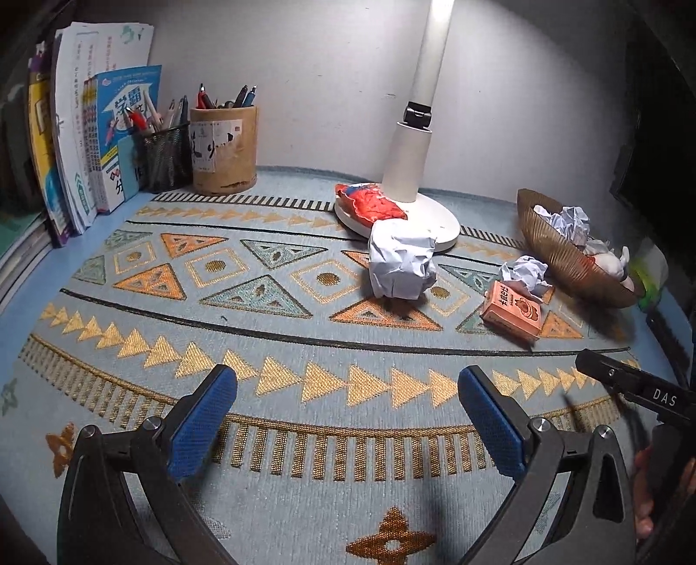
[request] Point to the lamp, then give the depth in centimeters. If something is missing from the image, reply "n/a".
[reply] <409, 174>, 30 cm
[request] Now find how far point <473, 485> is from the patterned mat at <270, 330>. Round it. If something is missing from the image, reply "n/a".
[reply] ~16 cm
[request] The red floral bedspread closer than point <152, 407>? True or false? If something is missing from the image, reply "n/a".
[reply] n/a
